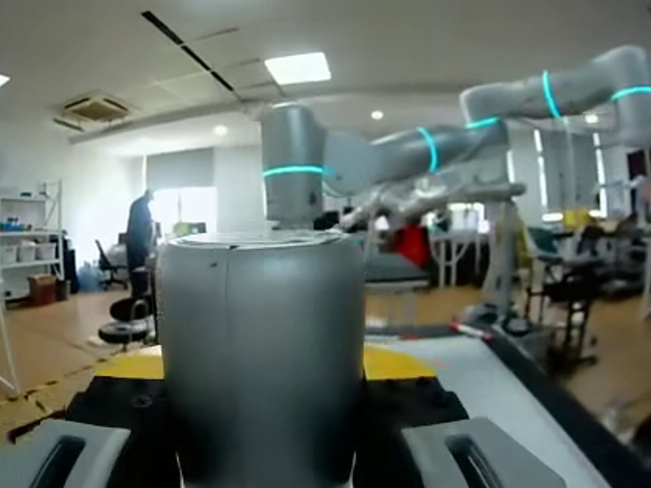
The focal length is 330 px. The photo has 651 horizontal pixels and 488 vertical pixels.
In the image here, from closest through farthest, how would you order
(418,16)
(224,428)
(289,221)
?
(224,428)
(289,221)
(418,16)

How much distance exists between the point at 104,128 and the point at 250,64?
285.4cm

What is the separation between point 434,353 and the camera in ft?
1.985

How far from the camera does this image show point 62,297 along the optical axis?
3406 millimetres

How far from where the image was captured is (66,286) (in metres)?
3.469

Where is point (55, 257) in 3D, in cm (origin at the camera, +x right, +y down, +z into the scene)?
(-379.5, 30.9, 353.4)

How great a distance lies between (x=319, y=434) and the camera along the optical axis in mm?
72

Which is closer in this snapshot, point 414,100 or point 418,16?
point 418,16

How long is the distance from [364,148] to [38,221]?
16.754 feet

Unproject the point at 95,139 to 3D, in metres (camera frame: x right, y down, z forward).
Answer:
(-3.508, -1.568, 3.976)

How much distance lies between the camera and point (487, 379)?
0.462 metres

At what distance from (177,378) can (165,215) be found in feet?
18.161

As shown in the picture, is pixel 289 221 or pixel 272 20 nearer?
pixel 289 221

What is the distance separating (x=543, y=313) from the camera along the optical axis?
2.230 m

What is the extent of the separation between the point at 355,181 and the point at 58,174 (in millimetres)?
5267

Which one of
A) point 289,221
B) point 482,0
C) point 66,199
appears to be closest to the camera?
point 289,221

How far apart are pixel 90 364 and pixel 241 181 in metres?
3.640

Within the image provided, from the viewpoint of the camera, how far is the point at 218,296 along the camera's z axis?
6.5 cm

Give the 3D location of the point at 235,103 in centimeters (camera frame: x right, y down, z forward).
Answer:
(-112.8, -180.8, 384.4)

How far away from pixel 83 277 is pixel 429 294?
16.601ft

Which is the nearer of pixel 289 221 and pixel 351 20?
pixel 289 221

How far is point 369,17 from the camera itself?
7.244 ft

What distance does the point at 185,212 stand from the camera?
4.938 m
